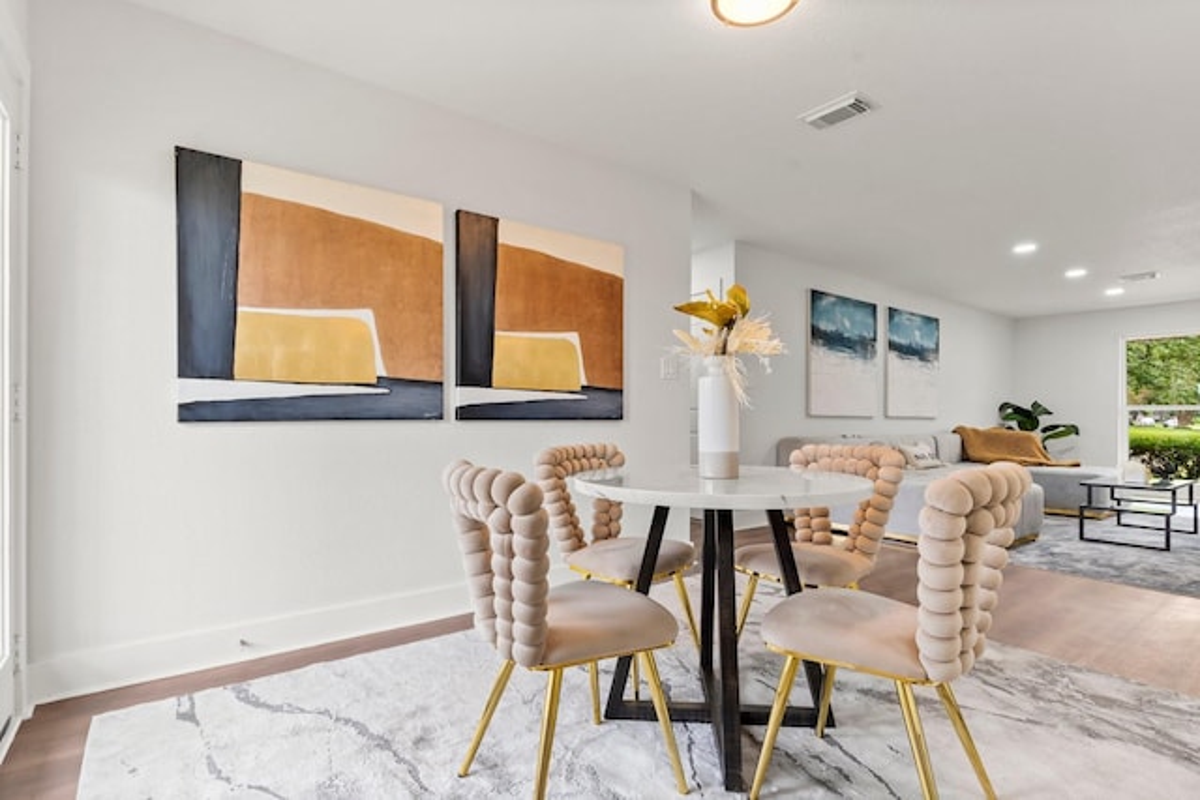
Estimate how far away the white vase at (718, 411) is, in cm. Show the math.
Opposite edges: (718, 357), (718, 479)
Physical size ≈ 37.5 cm
Apparent size = 479 - 357 = 122 px
Focal length ≈ 620 px
Distance = focal length · physical size / apparent size = 620 · 37.5 / 122 = 190.6 cm
